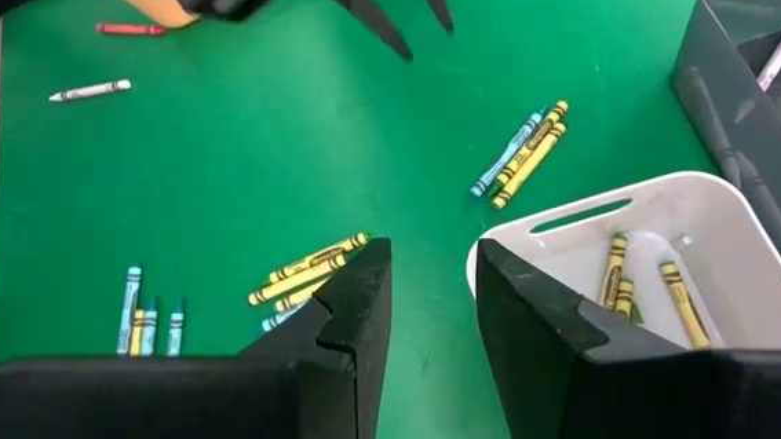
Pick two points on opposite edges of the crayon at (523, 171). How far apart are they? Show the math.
Real size ≈ 7.9 cm
Edges: (495, 207), (563, 124)
Apparent size = √((563 - 495)² + (207 - 124)²) = 107 px
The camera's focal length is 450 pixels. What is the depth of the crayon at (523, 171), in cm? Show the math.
Distance from the camera = focal length × real size / apparent size = 450 × 7.9 / 107 = 33.2 cm
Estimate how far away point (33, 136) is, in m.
0.447
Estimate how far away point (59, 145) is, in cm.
43.5
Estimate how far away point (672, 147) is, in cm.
30.5
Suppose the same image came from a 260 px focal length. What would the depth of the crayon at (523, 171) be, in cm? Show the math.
Distance from the camera = focal length × real size / apparent size = 260 × 7.9 / 107 = 19.2 cm
